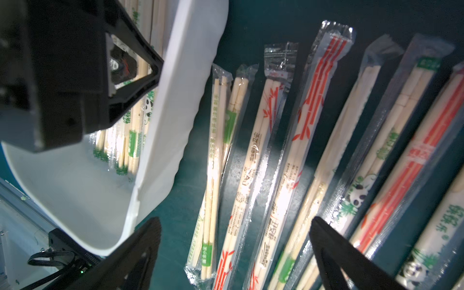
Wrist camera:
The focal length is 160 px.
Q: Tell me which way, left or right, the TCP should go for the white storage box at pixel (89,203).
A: left
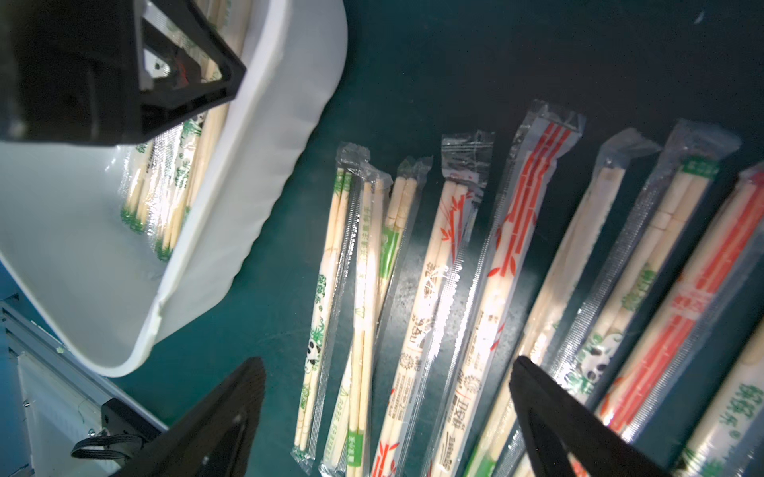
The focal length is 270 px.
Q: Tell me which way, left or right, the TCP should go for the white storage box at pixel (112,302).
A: left
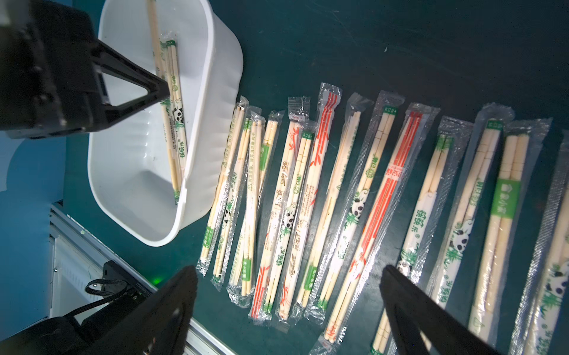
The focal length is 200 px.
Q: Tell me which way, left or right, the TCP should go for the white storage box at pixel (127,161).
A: left
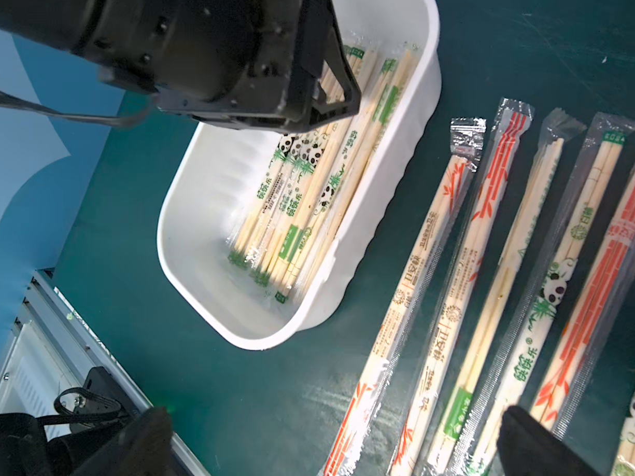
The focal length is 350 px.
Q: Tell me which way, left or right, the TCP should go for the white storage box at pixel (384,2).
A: right
